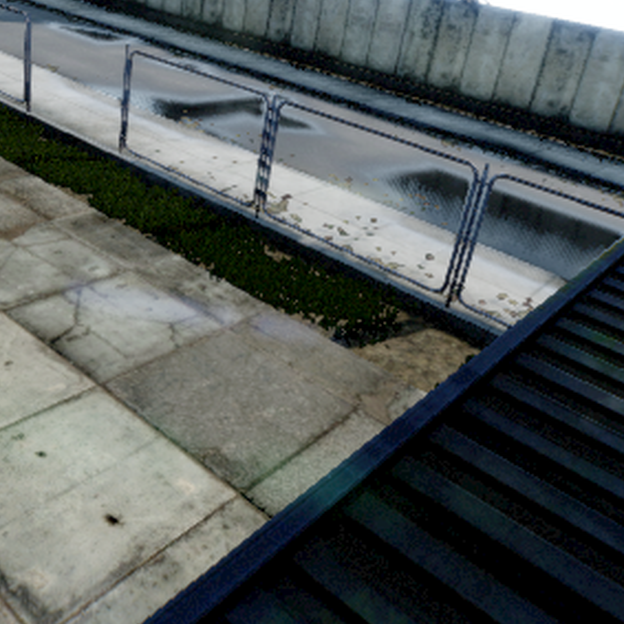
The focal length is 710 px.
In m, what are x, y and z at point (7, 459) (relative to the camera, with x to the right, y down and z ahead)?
(-2.77, 1.31, 6.35)

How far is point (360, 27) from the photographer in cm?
2467

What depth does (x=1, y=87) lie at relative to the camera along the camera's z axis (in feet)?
55.5

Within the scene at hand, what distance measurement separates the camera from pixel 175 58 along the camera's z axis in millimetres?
24833

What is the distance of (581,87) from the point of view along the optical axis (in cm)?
2112

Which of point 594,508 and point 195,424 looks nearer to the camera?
point 594,508

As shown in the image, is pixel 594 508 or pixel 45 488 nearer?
pixel 594 508

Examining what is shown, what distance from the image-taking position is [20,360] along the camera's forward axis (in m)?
7.60

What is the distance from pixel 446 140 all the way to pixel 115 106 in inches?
375

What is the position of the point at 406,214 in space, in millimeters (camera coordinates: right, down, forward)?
(1800, -1951, 13783)

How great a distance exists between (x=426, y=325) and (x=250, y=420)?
381 centimetres

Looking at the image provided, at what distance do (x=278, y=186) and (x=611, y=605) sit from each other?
480 inches

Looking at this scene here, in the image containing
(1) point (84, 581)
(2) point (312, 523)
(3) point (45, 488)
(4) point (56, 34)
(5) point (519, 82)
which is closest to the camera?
(2) point (312, 523)

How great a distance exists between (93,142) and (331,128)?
7.42 metres

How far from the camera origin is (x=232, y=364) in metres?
8.29

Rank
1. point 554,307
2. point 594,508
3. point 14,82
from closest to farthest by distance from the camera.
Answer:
1. point 594,508
2. point 554,307
3. point 14,82

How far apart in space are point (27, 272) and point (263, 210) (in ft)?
14.2

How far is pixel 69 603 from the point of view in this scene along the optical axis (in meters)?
5.29

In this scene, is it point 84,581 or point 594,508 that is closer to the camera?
point 594,508

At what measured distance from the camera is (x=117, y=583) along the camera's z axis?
5522 millimetres

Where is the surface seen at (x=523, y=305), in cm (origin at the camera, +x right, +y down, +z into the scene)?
(315, -16, 1096)

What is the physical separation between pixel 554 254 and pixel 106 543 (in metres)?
10.6

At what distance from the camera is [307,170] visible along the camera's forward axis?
15795 millimetres
